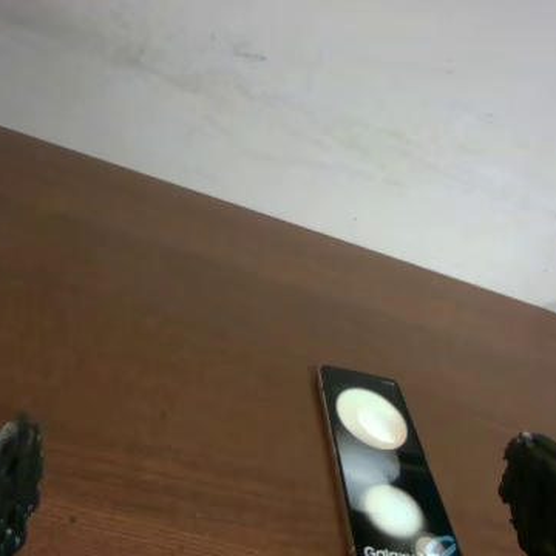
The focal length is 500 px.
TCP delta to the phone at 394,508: 69 millimetres to the right; 190 millimetres down; 143 millimetres forward
